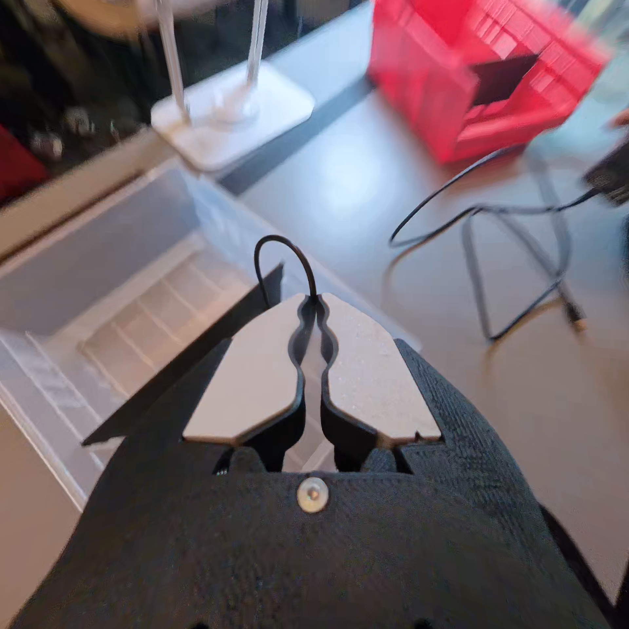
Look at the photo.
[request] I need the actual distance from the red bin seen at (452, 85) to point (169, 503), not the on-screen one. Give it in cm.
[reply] That's roughly 48 centimeters.
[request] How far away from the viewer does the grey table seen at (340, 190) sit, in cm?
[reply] The grey table seen at (340, 190) sits about 38 centimeters away.
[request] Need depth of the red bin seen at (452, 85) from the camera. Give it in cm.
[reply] I'd estimate 33 centimeters.
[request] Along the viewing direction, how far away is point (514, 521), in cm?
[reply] It's roughly 5 centimeters from the lens.
